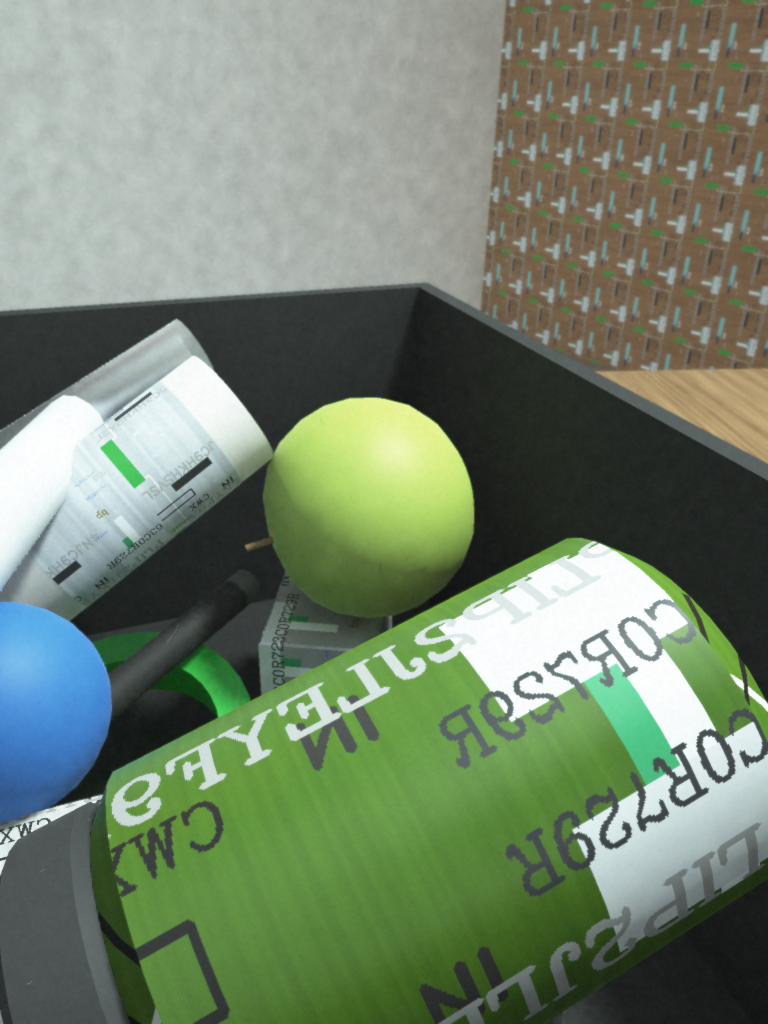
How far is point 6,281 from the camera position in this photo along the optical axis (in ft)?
7.536

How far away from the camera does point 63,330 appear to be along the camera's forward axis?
0.348m

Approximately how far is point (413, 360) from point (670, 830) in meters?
0.325

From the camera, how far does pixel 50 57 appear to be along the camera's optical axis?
2.156m

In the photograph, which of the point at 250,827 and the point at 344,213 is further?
the point at 344,213

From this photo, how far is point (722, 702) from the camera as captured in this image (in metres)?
0.122

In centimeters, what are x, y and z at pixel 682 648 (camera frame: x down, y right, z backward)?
(2.1, 4.6, -12.5)

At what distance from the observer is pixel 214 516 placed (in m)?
0.415

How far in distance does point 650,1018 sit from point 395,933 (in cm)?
19.6

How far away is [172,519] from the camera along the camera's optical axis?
274 mm

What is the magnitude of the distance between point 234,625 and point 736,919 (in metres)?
0.267

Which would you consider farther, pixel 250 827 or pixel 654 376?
pixel 654 376

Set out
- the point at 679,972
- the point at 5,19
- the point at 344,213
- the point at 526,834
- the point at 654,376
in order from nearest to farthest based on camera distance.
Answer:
the point at 526,834
the point at 679,972
the point at 654,376
the point at 5,19
the point at 344,213

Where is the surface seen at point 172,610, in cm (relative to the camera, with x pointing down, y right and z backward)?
(5.2, -11.2, -43.1)

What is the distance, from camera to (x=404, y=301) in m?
0.401

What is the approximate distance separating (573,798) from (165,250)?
2693 millimetres

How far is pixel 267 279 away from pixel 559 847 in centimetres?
289.2

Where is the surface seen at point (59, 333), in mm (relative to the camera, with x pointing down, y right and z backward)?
(-76, -139, -348)

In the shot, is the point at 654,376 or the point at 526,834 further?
the point at 654,376

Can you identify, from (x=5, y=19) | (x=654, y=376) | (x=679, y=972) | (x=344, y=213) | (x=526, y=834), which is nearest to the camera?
(x=526, y=834)

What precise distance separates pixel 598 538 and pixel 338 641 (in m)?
0.102

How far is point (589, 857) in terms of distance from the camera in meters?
0.116

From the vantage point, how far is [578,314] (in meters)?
3.207
